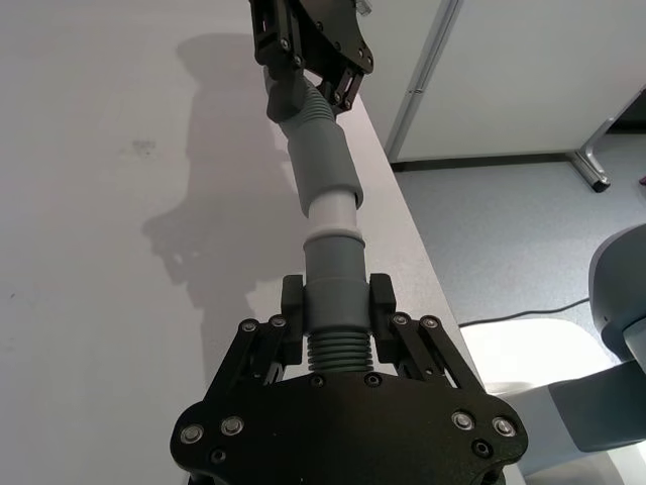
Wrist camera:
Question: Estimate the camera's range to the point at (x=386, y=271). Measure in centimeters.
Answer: I'd say 28.9 centimeters.

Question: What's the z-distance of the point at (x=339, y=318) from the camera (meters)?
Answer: It's roughly 0.159 meters from the lens.

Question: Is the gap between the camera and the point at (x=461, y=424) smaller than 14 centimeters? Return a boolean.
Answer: true

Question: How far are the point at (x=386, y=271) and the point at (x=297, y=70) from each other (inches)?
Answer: Around 5.9 inches, point to point.

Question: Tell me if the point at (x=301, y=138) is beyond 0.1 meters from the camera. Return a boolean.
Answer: true

